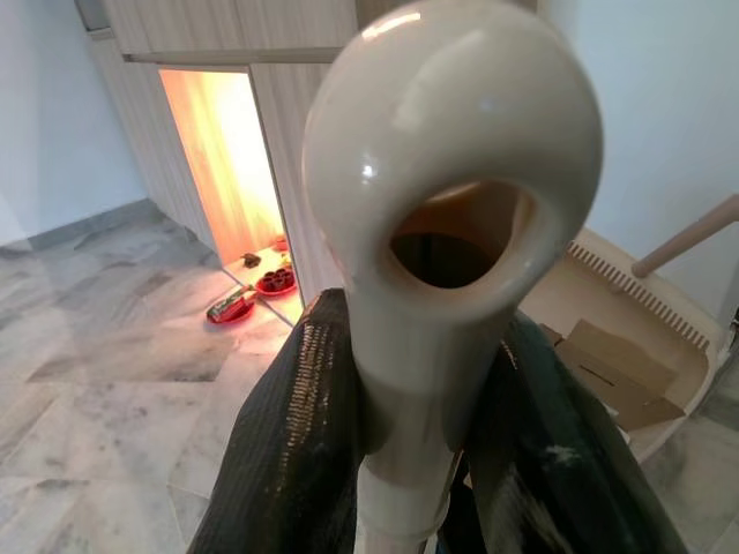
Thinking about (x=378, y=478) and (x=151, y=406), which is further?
(x=151, y=406)

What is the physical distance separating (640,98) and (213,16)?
86.5 cm

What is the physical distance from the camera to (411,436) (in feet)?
0.247

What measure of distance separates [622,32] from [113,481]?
52.42 inches

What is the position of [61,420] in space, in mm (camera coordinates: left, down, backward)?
(781, 360, -1159)

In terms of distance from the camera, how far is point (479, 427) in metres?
0.074

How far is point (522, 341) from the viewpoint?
0.229 feet

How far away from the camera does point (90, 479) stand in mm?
1005

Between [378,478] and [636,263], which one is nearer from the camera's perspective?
[378,478]

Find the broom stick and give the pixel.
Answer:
(450, 218)

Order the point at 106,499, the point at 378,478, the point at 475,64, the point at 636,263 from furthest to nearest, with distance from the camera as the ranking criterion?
the point at 106,499, the point at 636,263, the point at 378,478, the point at 475,64

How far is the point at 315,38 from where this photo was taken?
0.762 m

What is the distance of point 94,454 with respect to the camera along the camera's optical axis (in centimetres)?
106.1

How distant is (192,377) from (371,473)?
1269 mm

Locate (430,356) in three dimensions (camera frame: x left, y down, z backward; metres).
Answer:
(-0.007, 0.010, -0.062)

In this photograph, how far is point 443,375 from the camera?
64 millimetres

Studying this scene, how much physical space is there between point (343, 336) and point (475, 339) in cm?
2.0

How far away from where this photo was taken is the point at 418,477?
0.089 meters
